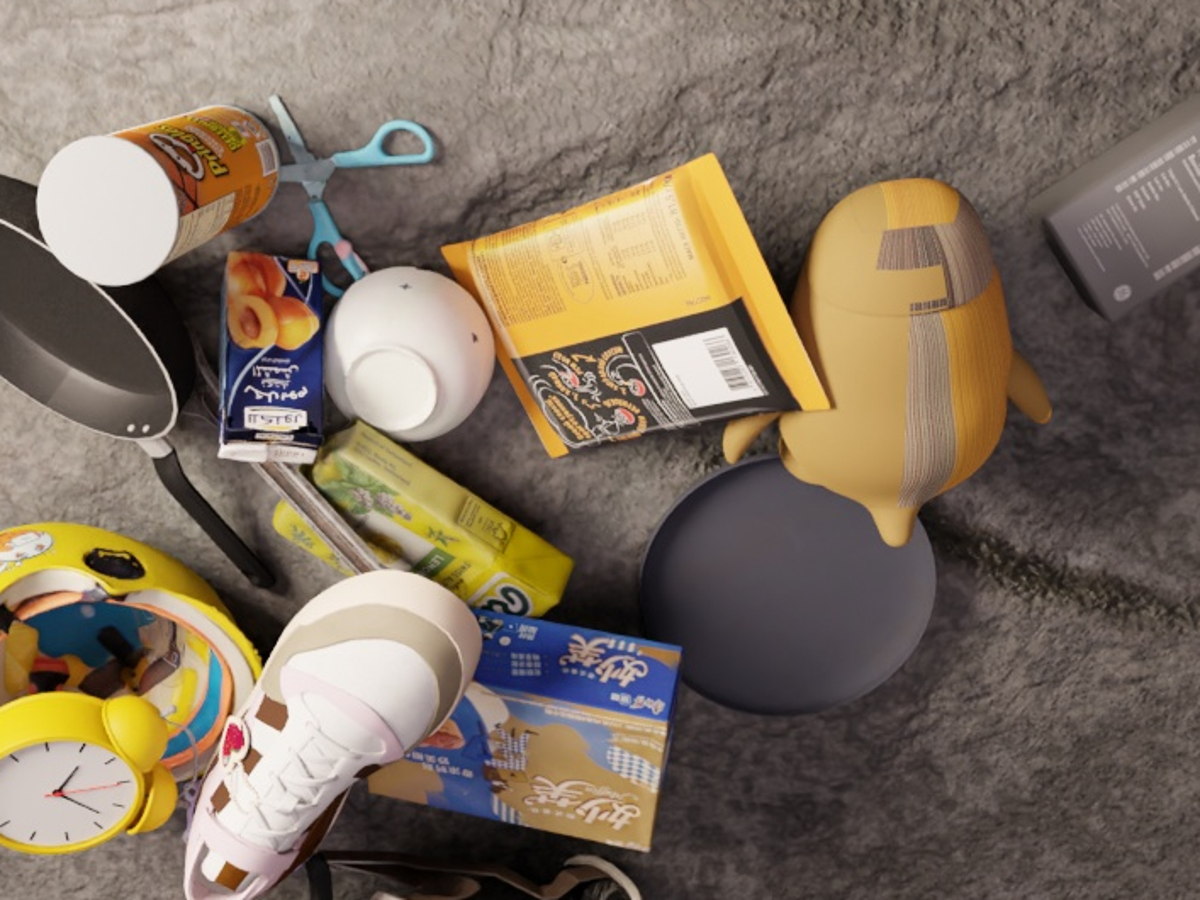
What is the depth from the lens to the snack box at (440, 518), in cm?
102.9
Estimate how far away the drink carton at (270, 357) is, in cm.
97.1
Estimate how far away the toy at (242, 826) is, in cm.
116.6
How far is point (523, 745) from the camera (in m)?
1.01
